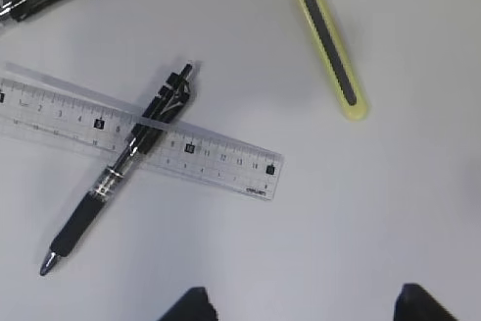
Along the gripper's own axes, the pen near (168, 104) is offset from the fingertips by 73 millimetres left, 8 millimetres up and 177 millimetres forward.
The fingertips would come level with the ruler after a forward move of 160 millimetres.
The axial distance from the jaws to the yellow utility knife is 201 millimetres.
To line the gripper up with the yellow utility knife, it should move 20 millimetres right and 38 millimetres up.
